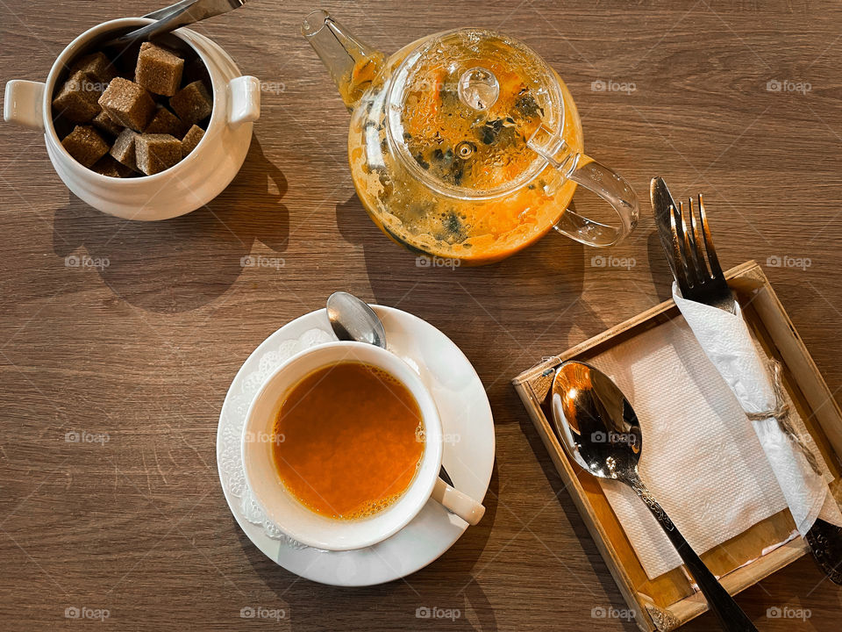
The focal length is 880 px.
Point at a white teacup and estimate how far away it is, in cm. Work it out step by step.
Position in the image: (319, 523)
Opposite edges: (251, 405), (475, 523)
Apparent span = √((475 - 251)² + (523 - 405)²) = 253 px
Actual span ≈ 12.9 cm
Depth = focal length · actual span / apparent span = 880 · 12.9 / 253 = 44.9 cm
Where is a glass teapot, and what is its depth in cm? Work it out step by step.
Position in the image: (465, 145)
Opposite edges: (302, 32), (623, 237)
Apparent span = √((623 - 302)² + (237 - 32)²) = 381 px
Actual span ≈ 19.3 cm
Depth = focal length · actual span / apparent span = 880 · 19.3 / 381 = 44.6 cm
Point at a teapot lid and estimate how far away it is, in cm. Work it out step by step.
Position in the image: (472, 112)
Opposite edges: (398, 153), (551, 70)
Apparent span = √((551 - 398)² + (153 - 70)²) = 174 px
Actual span ≈ 8.6 cm
Depth = focal length · actual span / apparent span = 880 · 8.6 / 174 = 43.5 cm
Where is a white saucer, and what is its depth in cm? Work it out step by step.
Position in the image: (456, 453)
Opposite edges: (248, 535), (477, 377)
Apparent span = √((477 - 248)² + (535 - 377)²) = 278 px
Actual span ≈ 15.8 cm
Depth = focal length · actual span / apparent span = 880 · 15.8 / 278 = 50.0 cm
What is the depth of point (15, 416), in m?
0.537
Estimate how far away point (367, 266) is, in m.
0.541
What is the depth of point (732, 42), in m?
0.557
